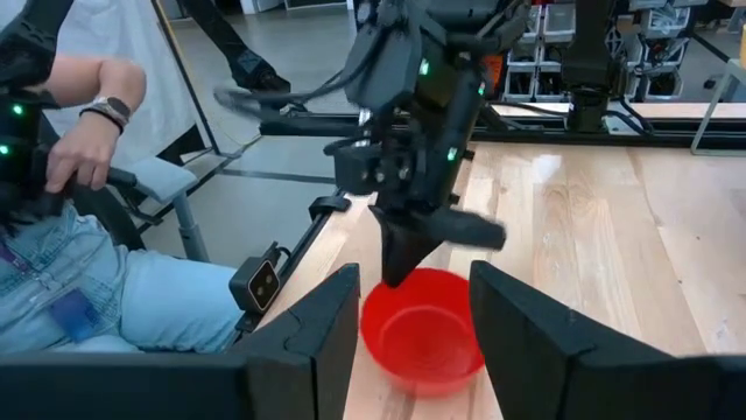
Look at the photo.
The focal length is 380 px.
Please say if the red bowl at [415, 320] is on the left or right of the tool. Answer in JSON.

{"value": "right"}

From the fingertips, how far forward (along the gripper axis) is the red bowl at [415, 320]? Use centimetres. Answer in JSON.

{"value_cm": 21.6}

